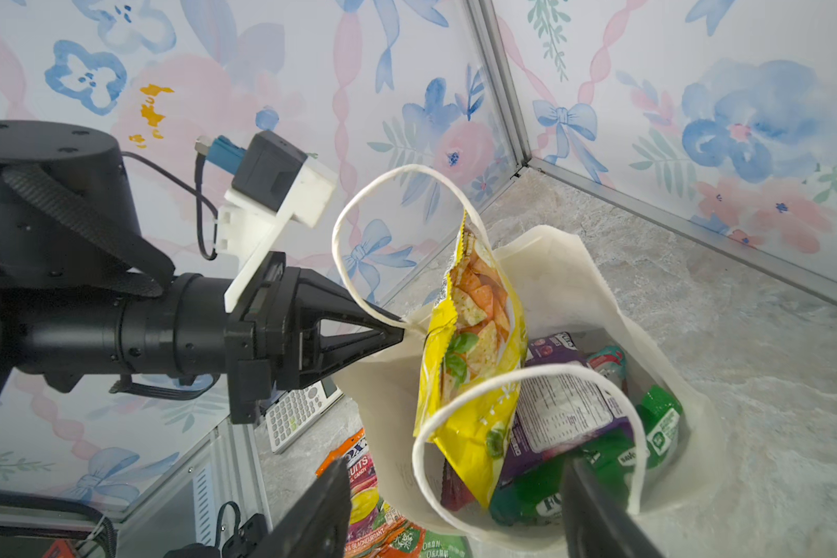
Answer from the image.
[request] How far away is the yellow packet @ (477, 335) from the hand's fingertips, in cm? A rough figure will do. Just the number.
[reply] 11
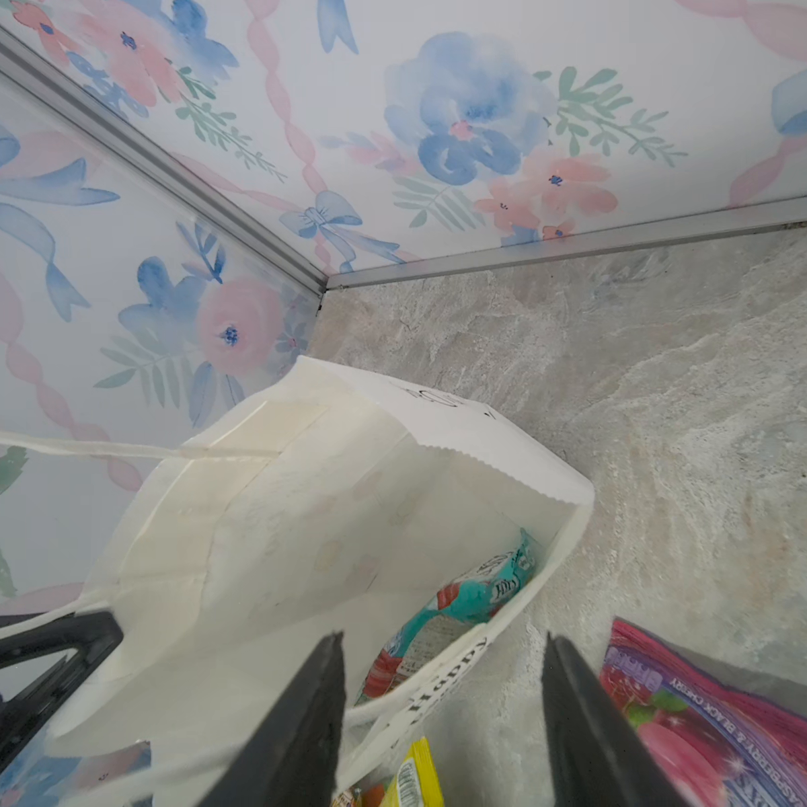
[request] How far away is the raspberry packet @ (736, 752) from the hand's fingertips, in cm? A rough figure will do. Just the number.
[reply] 26
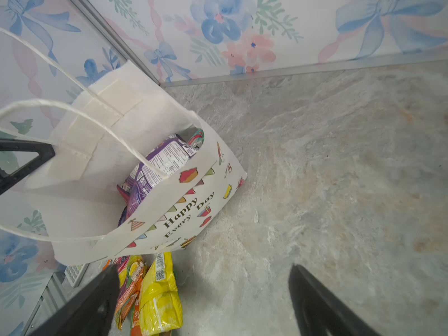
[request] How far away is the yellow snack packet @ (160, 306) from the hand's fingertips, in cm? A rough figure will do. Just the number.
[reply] 28
